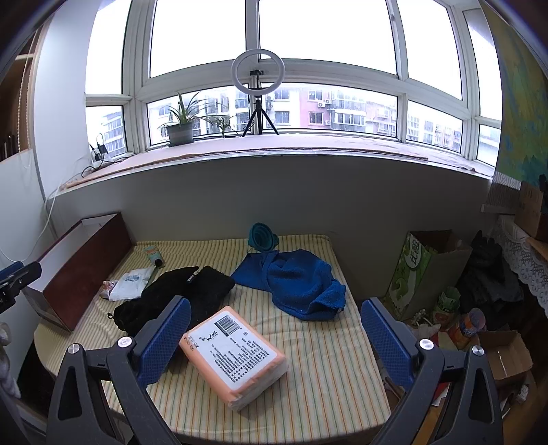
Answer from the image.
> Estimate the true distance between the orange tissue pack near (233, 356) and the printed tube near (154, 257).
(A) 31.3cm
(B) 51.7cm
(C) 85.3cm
(A)
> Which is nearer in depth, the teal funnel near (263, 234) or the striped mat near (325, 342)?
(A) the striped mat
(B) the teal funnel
(A)
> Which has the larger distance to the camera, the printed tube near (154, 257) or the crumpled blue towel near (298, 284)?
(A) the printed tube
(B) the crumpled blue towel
(A)
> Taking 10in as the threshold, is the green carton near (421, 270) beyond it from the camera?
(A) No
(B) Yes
(B)
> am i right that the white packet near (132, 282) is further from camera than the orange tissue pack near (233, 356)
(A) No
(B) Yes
(B)
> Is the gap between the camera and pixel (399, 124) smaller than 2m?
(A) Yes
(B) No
(A)
